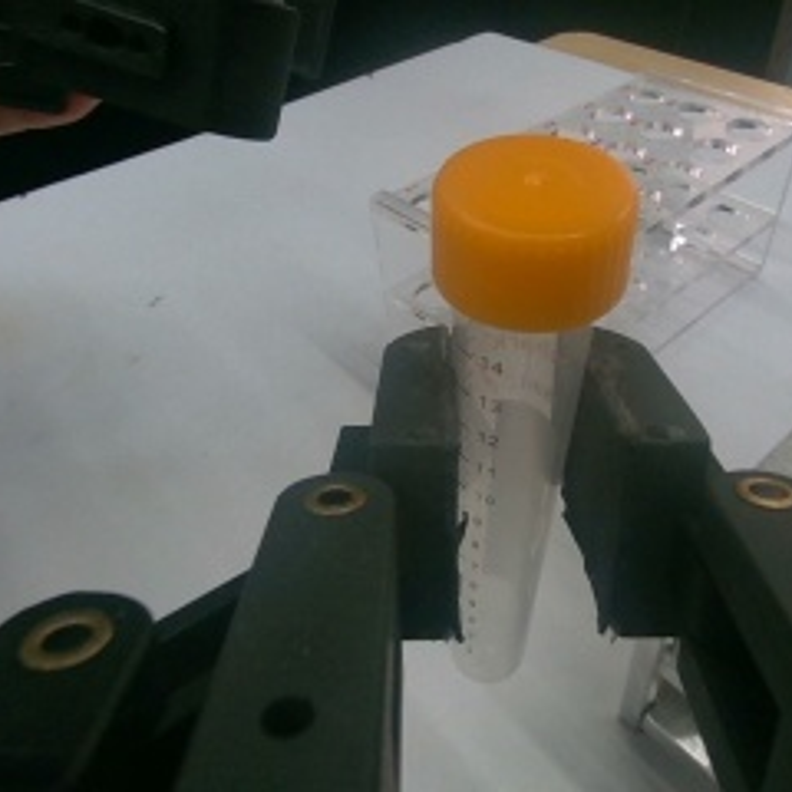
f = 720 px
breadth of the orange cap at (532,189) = 1.8 cm
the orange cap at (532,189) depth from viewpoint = 6.5 cm
